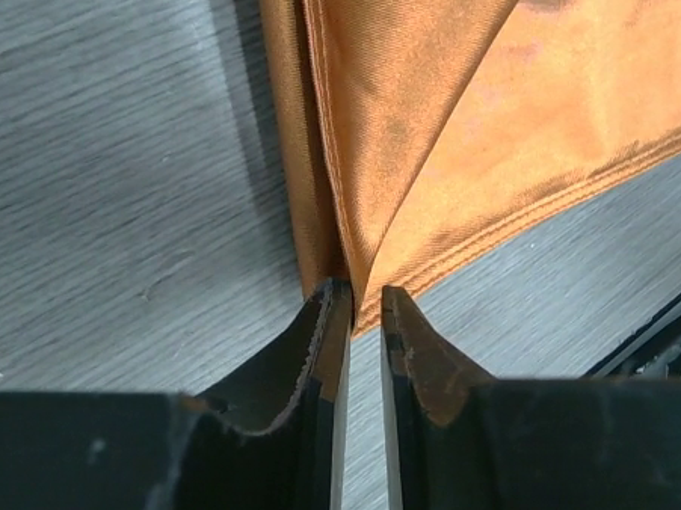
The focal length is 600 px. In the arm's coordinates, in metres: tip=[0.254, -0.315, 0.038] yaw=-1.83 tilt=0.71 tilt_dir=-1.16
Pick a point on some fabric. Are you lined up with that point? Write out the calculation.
Fabric: pixel (503, 32)
Spot straight below the gripper: (322, 260)
Gap right in the picture ≈ 0.063 m
Gap up in the picture ≈ 0.055 m
Picture right, in the arm's axes = (cos(yaw), sin(yaw)) = (cos(-1.83), sin(-1.83)) = (-0.256, -0.967)
Picture up, in the arm's axes = (-sin(yaw), cos(yaw)) = (0.967, -0.256)
Move = gap right × picture right + gap up × picture up = 0.063 × (-0.256, -0.967) + 0.055 × (0.967, -0.256) = (0.037, -0.075) m
Target = tip + move = (0.254, -0.315) + (0.037, -0.075) = (0.291, -0.390) m
Length of the move = √(0.037² + (-0.075)²) = 0.084 m
Lined up (within 0.02 m)? 0.084 ≥ 0.02, so no
